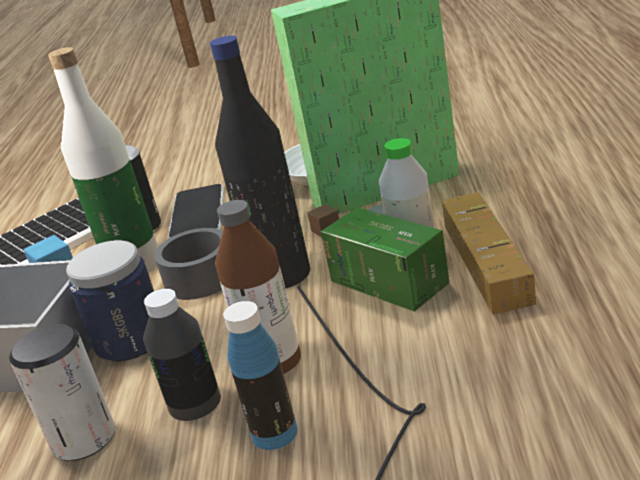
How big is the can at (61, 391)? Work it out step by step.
Physical span: about 13.2 cm
Edges: (37, 329), (87, 456)
Apparent span = sqrt((87 - 37)^2 + (456 - 329)^2) = 136 px
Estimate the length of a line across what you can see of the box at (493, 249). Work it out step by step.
Physical span: about 5.6 cm
Edges: (466, 264), (510, 240)
Apparent span = sqrt((510 - 466)^2 + (264 - 240)^2) = 50 px
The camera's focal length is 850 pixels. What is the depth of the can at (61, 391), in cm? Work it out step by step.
Distance = focal length * physical span / apparent span = 850 * 13.2 / 136 = 82.5 cm
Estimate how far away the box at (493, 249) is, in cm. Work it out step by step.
Distance = focal length * physical span / apparent span = 850 * 5.6 / 50 = 95.2 cm
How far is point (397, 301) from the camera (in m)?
0.952
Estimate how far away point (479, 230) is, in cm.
98.7
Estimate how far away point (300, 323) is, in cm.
96.2
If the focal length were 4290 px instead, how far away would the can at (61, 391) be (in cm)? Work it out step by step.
Distance = focal length * physical span / apparent span = 4290 * 13.2 / 136 = 416.4 cm
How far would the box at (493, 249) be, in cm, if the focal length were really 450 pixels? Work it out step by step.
Distance = focal length * physical span / apparent span = 450 * 5.6 / 50 = 50.4 cm
